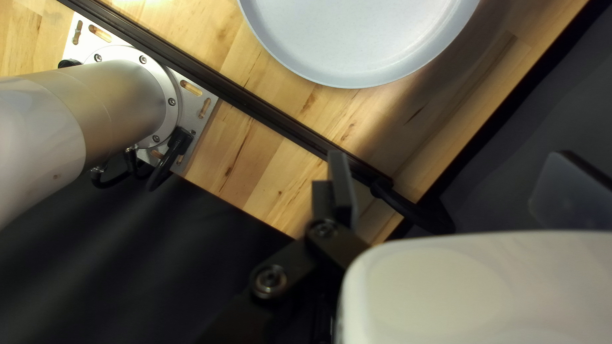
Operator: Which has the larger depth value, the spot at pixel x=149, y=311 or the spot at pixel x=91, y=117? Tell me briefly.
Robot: The spot at pixel x=149, y=311, I'd say.
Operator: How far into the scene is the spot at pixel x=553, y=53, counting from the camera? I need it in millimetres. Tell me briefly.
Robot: 355 millimetres, roughly.
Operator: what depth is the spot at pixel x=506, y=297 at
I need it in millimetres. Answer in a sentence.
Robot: The spot at pixel x=506, y=297 sits about 64 millimetres away.
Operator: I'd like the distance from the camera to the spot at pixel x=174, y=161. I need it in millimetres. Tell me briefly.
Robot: Approximately 447 millimetres.
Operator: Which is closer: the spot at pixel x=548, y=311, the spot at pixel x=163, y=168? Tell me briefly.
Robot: The spot at pixel x=548, y=311, I think.
